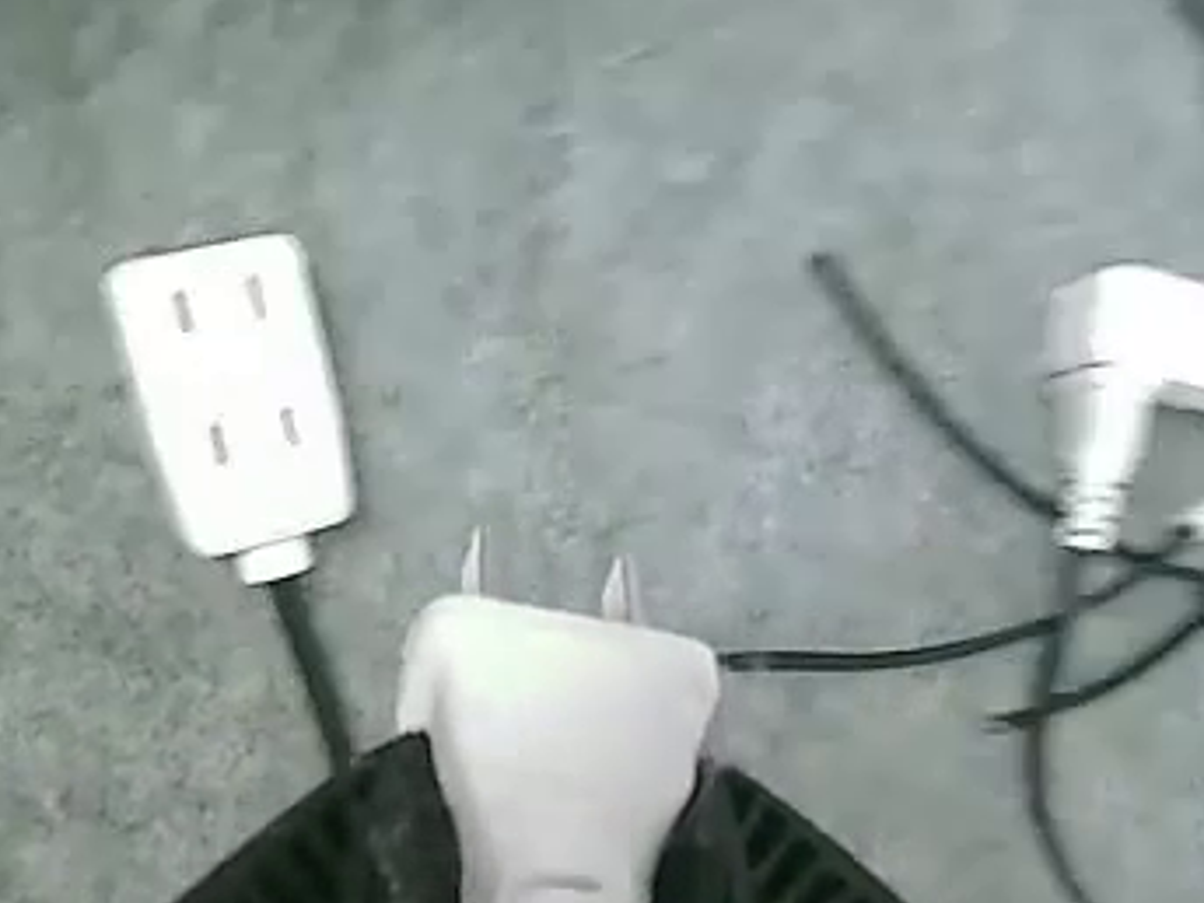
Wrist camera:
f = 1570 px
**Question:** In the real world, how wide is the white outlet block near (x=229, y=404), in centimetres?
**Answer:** 3.1 centimetres

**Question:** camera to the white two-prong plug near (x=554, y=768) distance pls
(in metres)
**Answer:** 0.127 metres

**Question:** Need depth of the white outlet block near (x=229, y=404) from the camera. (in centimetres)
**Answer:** 25.7 centimetres

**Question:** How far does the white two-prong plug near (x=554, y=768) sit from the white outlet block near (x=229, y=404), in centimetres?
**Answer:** 14.9 centimetres

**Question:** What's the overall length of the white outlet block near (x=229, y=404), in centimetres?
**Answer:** 5.0 centimetres

